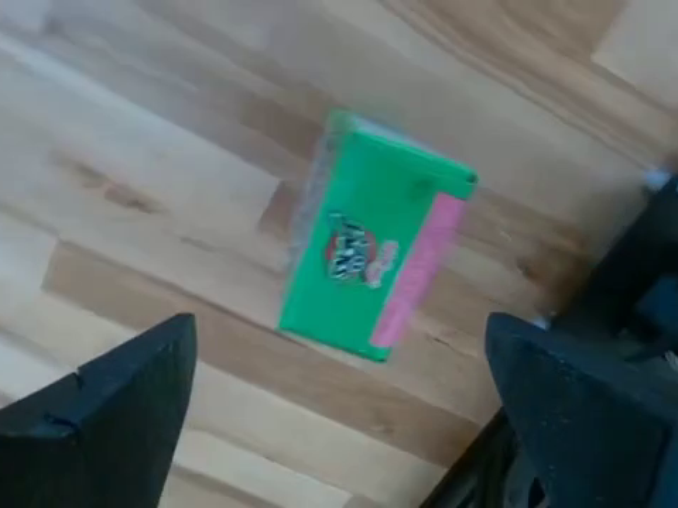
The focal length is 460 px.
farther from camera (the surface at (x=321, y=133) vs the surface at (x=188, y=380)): The surface at (x=321, y=133).
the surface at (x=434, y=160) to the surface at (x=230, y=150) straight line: 146 millimeters.
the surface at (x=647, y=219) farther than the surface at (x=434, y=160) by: 117 millimeters.
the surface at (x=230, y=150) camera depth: 249 millimeters.
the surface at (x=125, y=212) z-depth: 258 millimeters.
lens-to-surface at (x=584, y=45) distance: 241 millimeters.
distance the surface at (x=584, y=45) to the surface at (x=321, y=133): 140 millimeters.
